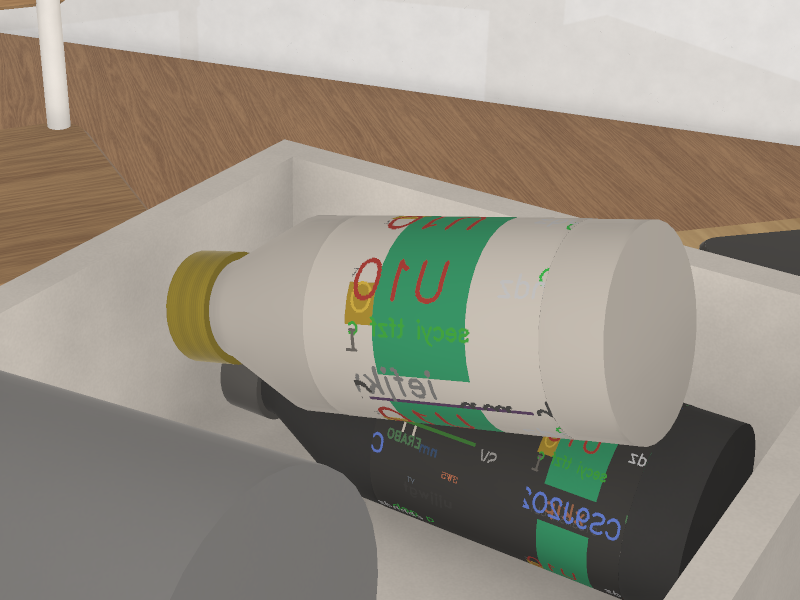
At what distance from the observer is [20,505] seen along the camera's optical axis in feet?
0.784

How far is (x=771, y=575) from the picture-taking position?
29.1 cm

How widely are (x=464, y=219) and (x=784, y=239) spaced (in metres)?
0.263

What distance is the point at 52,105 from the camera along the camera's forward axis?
5.703 feet

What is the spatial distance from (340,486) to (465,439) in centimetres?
11.2

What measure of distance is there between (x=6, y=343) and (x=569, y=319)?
14.6cm

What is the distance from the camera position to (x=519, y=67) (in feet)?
10.333

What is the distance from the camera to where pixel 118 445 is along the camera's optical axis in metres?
0.246

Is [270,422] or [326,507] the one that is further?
[270,422]

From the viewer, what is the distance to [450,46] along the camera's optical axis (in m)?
3.181

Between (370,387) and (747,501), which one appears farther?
(370,387)

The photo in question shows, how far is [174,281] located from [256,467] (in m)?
0.143

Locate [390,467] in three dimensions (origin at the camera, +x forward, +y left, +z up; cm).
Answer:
(37.5, 0.2, -4.4)

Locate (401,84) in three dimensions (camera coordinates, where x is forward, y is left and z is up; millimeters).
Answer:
(3261, -3, 492)

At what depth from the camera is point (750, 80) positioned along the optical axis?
9.827 feet

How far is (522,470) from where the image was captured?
0.356 m

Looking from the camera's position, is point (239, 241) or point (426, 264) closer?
point (426, 264)

